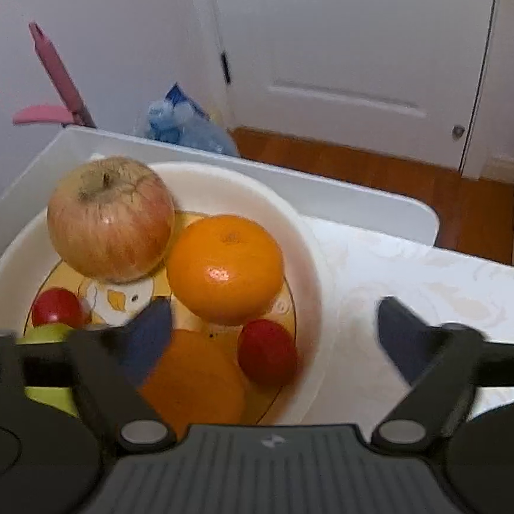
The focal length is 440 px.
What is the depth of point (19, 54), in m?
0.707
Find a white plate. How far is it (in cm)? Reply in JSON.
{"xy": [201, 188], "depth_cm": 26.8}
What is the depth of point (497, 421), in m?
0.055
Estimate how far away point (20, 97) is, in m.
0.740
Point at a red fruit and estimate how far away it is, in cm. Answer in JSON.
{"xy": [267, 352], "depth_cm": 18.7}
